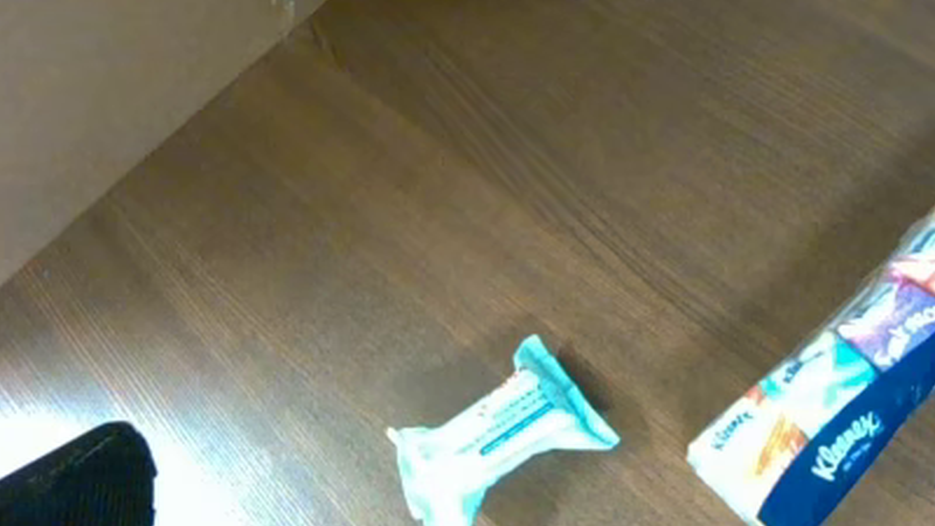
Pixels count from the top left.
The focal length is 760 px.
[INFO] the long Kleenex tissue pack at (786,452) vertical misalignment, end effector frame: Down 23 centimeters
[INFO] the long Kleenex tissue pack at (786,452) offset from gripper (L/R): Right 11 centimeters
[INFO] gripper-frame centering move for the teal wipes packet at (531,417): Left 3 centimeters / down 23 centimeters
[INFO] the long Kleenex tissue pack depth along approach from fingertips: 23 centimeters
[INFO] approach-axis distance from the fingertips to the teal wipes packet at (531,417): 27 centimeters
